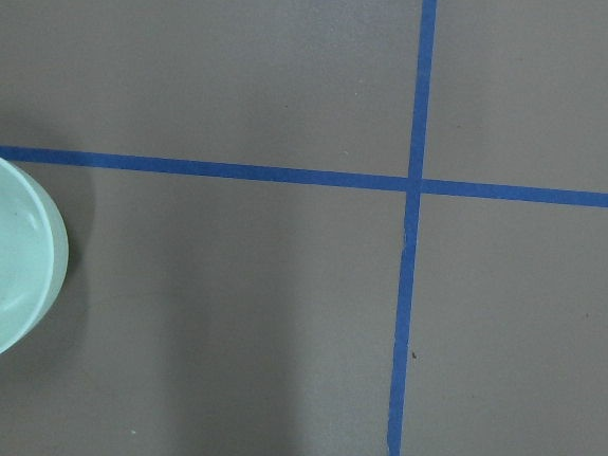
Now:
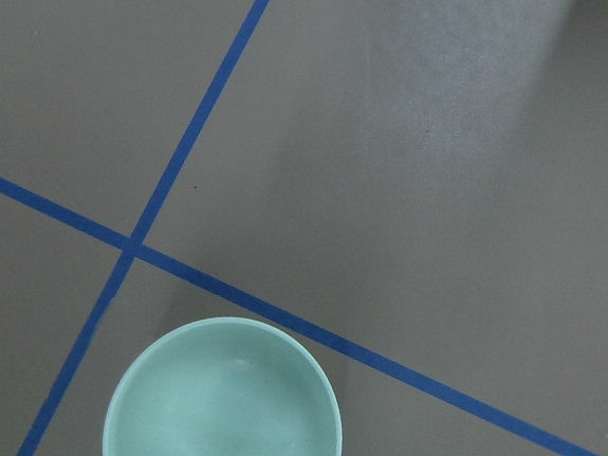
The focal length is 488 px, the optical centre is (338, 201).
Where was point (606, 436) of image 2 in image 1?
[347, 152]
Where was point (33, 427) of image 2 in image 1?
out of view
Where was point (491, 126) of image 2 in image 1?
out of view
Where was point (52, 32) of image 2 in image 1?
out of view
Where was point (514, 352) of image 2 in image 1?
[239, 107]
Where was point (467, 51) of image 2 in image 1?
out of view
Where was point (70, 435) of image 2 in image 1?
out of view
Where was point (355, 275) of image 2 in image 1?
[67, 90]
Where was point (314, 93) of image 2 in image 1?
out of view
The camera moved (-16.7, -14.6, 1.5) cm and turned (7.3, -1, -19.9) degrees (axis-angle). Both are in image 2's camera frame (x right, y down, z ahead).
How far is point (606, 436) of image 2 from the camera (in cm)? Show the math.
Same point in image 1: (347, 152)
Lens distortion: small
Without the rotation = (347, 152) rotated by (-7.3, 1, 19.9) degrees = (361, 221)
Disparity in x = 361 - 606 = -245 px
Pixels from centre = 361 - 338 = 23 px
Depth = (focal length × move right - pixels from centre × move ahead) / disparity = (488 × (-16.7) - 23 × 1.5) / (-245) = (-8149.6 - 34.5) / (-245) = -8184.1 / (-245) = 33.4 cm
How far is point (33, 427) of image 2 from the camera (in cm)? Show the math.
Same point in image 1: out of view, so can't triangulate
Estimated depth ≈ 32.7 cm
